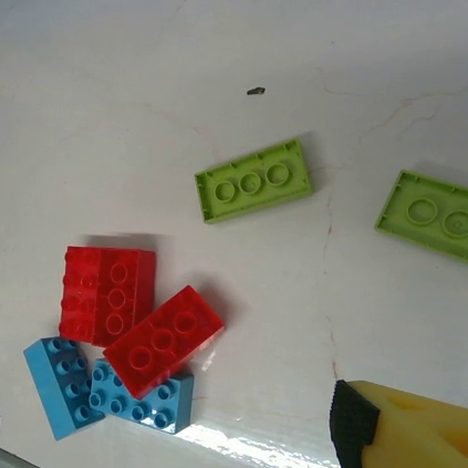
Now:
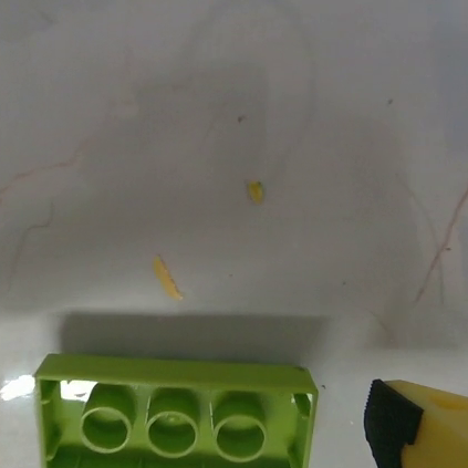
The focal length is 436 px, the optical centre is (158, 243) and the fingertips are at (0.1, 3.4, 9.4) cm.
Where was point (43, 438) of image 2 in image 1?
[387, 204]
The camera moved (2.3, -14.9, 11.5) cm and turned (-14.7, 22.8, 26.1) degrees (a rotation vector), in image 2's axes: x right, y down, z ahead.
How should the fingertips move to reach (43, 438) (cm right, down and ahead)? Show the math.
In image 1: (387, 204)
Lens distortion: small
Without the rotation = (387, 204) rotated by (14.7, -22.8, -26.1) degrees = (146, 41)
Disparity in y = 41 - 438 = -397 px
Pixels from centre = 41 - 243 = -202 px
Depth = (focal length · move down - pixels from centre · move ahead) / disparity = (436 · (-14.9) - (-202) · 11.5) / (-397) = (-6496.4 - (-2323)) / (-397) = -4173.4 / (-397) = 10.5 cm
Right of the camera = (x - centre x) · depth / focal length = (43 - 158) · 10.5 / 436 = -2.8 cm
Down from the camera = (y - centre y) · depth / focal length = (438 - 243) · 10.5 / 436 = 4.7 cm
Offset = (right, down, depth) - fingertips = (-2.8, 4.7, 10.5) - (0.1, 3.4, 9.4) = (-2.9, 1.3, 1.1) cm
Between the fingers? maybe
